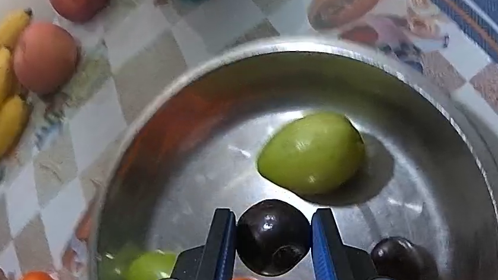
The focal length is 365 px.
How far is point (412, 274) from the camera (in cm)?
14.4
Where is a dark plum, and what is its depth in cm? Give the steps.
Location: (272, 237)
Edge pixels: (245, 210), (298, 263)
Apparent size = √((298 − 245)² + (263 − 210)²) = 75 px
Physical size ≈ 2.6 cm
Depth = focal length × physical size / apparent size = 365 × 2.6 / 75 = 12.7 cm
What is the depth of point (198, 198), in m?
0.22
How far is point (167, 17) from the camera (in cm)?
29.6
